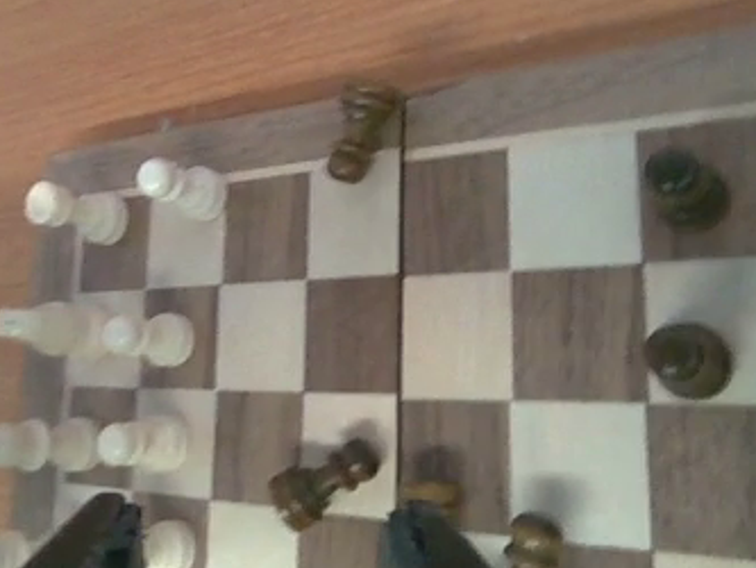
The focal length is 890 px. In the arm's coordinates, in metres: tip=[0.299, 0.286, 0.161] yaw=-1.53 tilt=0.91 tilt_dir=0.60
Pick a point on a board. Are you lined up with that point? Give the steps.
Board: at (452, 310)
Where the gripper would land if lowered vertically: (593, 494)
Offset right in the picture ≈ -0.029 m
Offset up in the picture ≈ 0.044 m
Picture right, in the arm's axes = (cos(yaw), sin(yaw)) = (cos(-1.53), sin(-1.53)) = (0.041, -0.999)
Picture up, in the arm's axes = (-sin(yaw), cos(yaw)) = (0.999, 0.041)
Move = offset right × picture right + offset up × picture up = -0.029 × (0.041, -0.999) + 0.044 × (0.999, 0.041) = (0.043, 0.031) m
Target = tip + move = (0.299, 0.286) + (0.043, 0.031) = (0.342, 0.317) m
Distance to move = √(0.043² + 0.031²) = 0.053 m
Lined up (within 0.02 m)? 0.053 ≥ 0.02, so no
